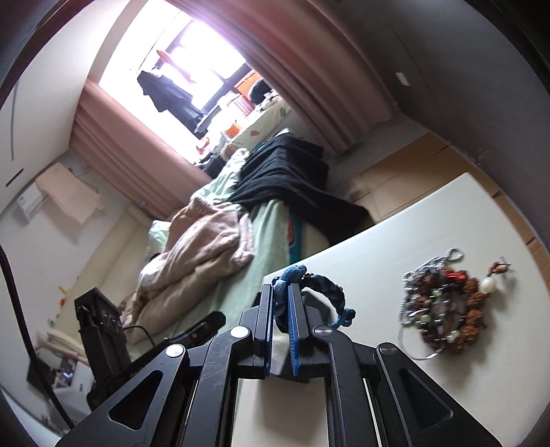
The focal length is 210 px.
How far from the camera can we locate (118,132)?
4.637ft

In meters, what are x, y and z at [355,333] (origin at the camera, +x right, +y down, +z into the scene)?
(0.096, 0.120, 0.231)

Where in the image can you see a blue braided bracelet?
(327, 285)

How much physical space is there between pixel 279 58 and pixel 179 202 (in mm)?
1650

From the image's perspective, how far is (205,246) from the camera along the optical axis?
0.603 m

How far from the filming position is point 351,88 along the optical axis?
1.129 metres

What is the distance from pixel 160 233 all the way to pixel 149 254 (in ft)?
0.895

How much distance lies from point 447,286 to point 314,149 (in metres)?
1.149

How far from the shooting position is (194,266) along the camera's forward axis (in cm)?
59.7

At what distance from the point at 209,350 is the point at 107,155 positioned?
2.490 metres

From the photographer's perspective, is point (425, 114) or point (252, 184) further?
point (425, 114)

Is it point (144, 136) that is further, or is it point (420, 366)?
point (144, 136)

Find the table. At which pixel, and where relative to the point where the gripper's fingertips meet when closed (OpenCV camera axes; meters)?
(395,234), offset (0.169, -0.040, 0.144)

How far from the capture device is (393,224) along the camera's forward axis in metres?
0.286

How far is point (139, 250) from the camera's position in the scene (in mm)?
2025

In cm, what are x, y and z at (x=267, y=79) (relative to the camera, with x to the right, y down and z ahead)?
(-6.7, -105.3, 113.4)

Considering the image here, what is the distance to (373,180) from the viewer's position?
42.94 inches

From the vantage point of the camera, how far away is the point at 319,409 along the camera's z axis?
18.7 centimetres

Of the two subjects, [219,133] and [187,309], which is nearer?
[187,309]
